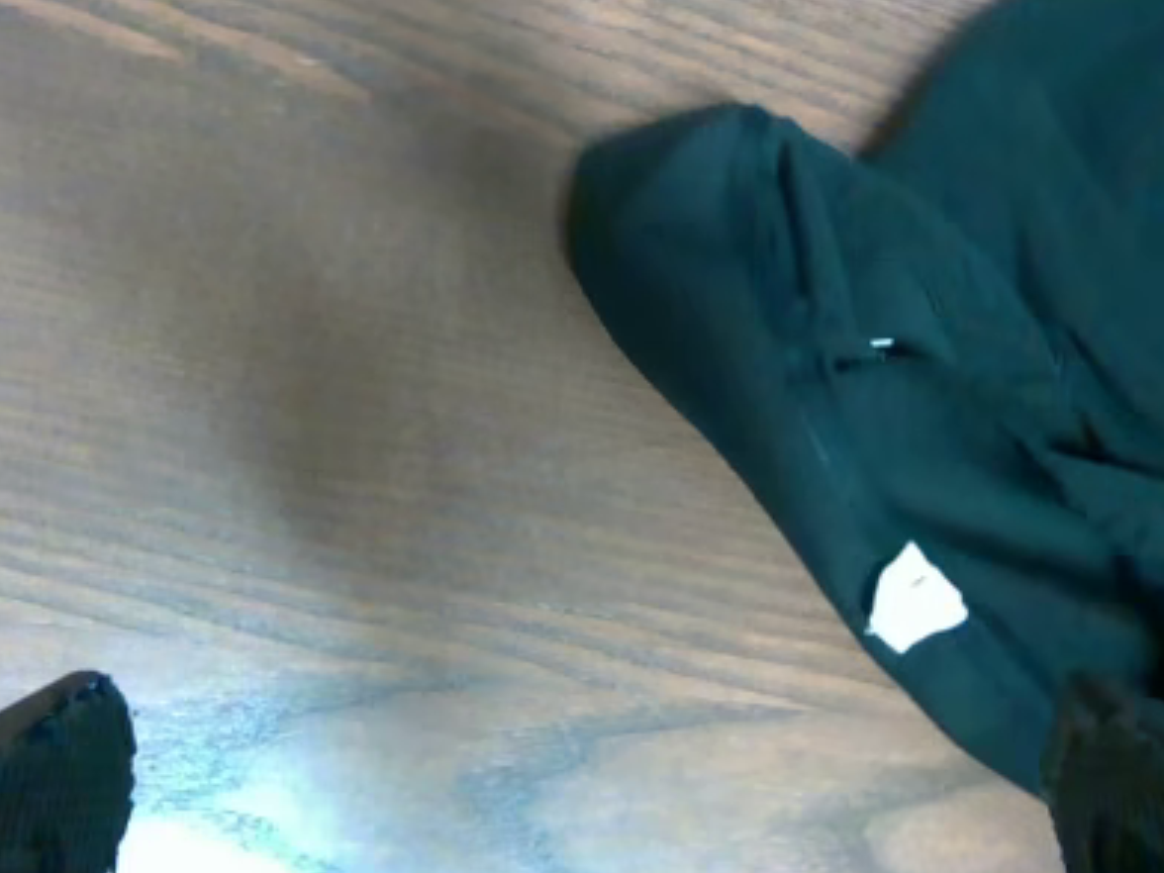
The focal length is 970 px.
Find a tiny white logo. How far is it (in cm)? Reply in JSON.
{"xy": [916, 610], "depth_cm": 30.1}
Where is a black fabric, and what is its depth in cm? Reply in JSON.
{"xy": [1088, 345], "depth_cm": 35.8}
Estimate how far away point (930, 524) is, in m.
0.320
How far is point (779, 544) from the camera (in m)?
0.323
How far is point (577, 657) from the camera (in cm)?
30.0
